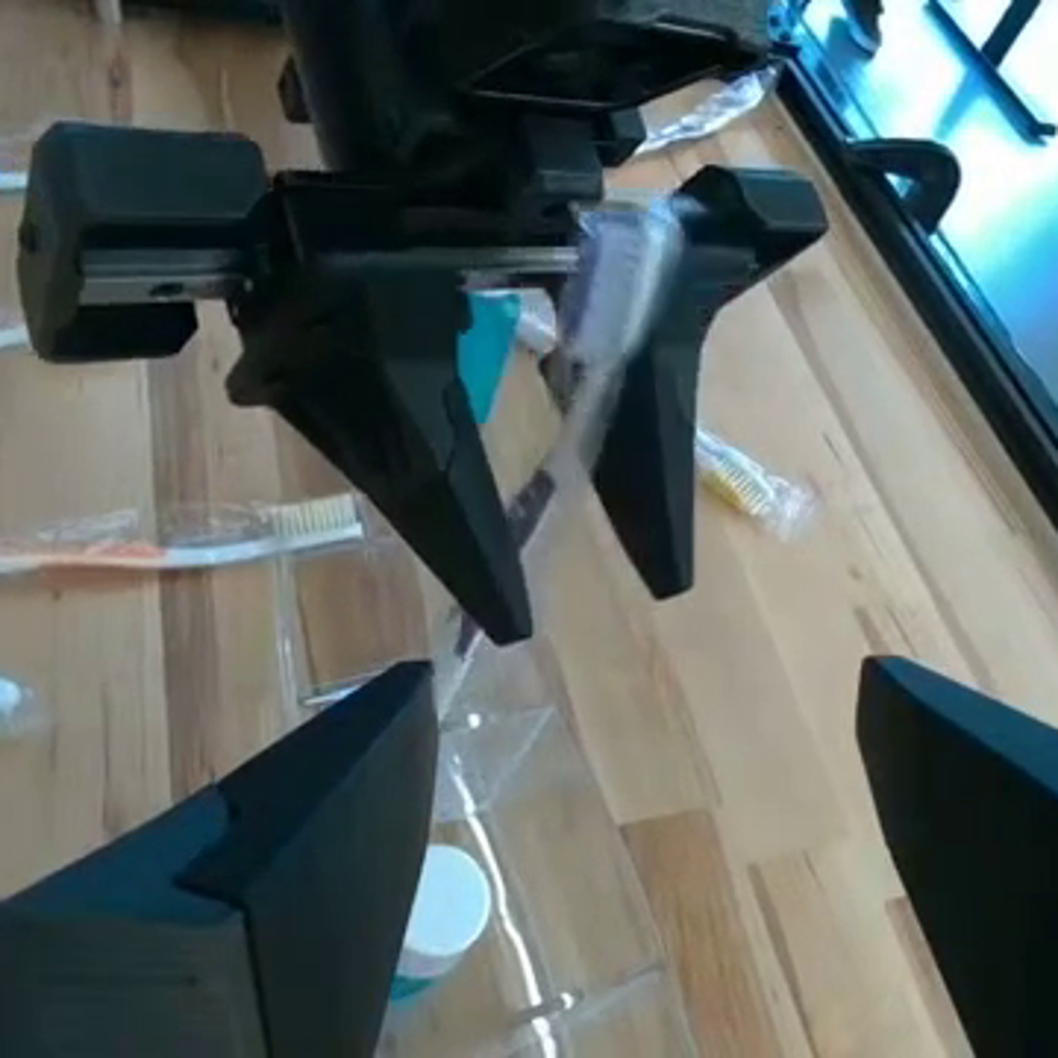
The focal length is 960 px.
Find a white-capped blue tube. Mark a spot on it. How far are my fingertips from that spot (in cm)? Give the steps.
Where the fingertips would meet: pixel (666, 690), depth ≈ 10.9 cm
White-capped blue tube: pixel (439, 900), depth ≈ 19.3 cm
Forward = object depth - fingertip depth = 19.3 - 10.9 = 8.4 cm
Right of the fingertips ≈ -3.8 cm
Down from the fingertips ≈ 5.7 cm
Distance = √(forward² + right² + down²) = √(8.4² + (-3.8)² + 5.7²) = 10.8 cm
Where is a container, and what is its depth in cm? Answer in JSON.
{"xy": [498, 794], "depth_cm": 31.1}
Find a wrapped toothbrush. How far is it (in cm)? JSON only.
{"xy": [592, 348], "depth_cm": 21.9}
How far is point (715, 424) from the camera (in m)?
0.44
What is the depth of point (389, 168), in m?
0.19
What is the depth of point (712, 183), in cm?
22.8
